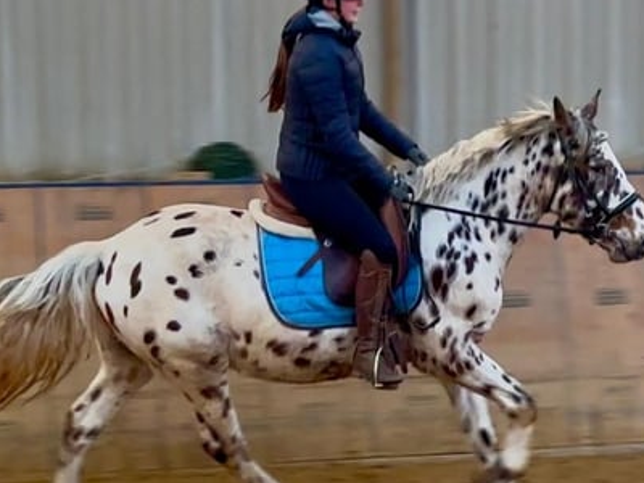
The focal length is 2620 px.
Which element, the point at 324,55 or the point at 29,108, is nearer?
the point at 324,55

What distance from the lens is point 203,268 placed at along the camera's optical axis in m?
10.4

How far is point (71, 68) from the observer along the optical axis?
1413cm

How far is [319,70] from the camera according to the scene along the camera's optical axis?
9856 mm

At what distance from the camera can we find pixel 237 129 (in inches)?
582

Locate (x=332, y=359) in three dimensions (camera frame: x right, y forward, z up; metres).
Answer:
(0.04, 10.46, -0.47)

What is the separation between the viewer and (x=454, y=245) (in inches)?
416

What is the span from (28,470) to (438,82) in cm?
347

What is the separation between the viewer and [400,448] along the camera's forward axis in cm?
1339

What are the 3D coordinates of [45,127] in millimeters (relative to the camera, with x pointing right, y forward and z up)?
(-1495, 14219, 614)

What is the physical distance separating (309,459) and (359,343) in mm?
3105

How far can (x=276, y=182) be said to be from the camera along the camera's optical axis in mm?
10664

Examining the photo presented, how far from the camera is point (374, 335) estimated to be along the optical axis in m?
10.2

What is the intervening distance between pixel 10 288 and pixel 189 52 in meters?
3.84

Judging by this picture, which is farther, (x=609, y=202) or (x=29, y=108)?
(x=29, y=108)

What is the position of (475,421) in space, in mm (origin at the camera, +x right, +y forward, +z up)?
(647, 11014, -756)

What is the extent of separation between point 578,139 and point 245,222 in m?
1.38

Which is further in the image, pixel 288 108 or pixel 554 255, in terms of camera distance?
pixel 554 255

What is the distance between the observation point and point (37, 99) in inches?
556

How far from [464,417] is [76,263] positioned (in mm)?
1773

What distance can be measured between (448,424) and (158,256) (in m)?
3.41
